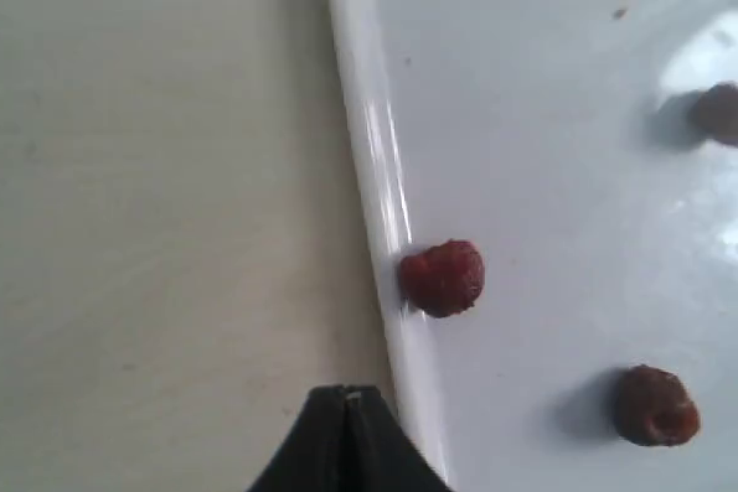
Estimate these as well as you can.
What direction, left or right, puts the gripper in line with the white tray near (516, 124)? Right, I think.
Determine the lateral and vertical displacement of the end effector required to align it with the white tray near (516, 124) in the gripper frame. Move the gripper 64 mm right and 43 mm up.
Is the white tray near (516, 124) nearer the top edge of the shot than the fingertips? Yes.
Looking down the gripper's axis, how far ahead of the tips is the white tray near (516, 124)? 130 mm forward.
